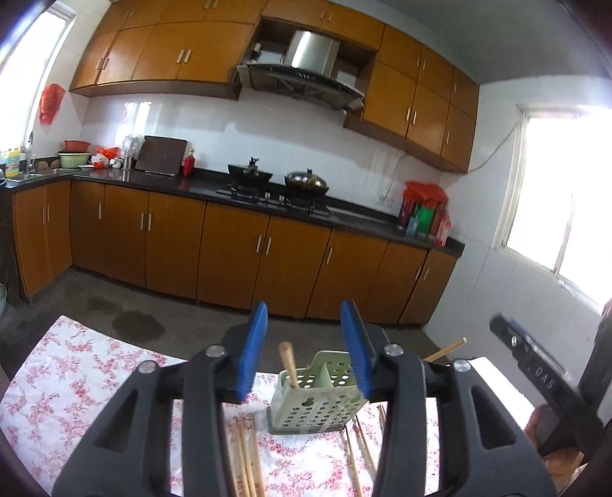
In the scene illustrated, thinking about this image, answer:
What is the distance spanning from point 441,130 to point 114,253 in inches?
100.41

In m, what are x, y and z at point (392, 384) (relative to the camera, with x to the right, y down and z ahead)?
(0.031, 0.047, 0.068)

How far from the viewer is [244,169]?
51.77 inches

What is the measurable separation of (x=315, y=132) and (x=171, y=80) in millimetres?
1166

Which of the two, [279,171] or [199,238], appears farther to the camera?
[279,171]

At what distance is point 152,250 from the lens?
4.016 ft

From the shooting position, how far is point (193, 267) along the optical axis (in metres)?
1.311

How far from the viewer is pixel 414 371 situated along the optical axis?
0.220 feet

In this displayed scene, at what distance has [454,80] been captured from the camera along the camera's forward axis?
4.303ft

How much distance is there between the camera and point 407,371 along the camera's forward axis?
2.67 inches

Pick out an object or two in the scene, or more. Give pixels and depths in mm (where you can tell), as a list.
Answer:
- pale green perforated utensil holder (312, 401): 241 mm
- floral tablecloth (73, 386)

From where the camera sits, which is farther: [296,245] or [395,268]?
[395,268]

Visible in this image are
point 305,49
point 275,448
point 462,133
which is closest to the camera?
point 275,448

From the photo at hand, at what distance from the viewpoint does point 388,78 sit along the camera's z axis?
1276 mm

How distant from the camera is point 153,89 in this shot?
3.968ft

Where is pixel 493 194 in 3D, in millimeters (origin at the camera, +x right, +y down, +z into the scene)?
(1454, -424, 1342)

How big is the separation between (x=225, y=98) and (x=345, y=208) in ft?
4.393

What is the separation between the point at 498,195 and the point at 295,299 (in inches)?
66.96
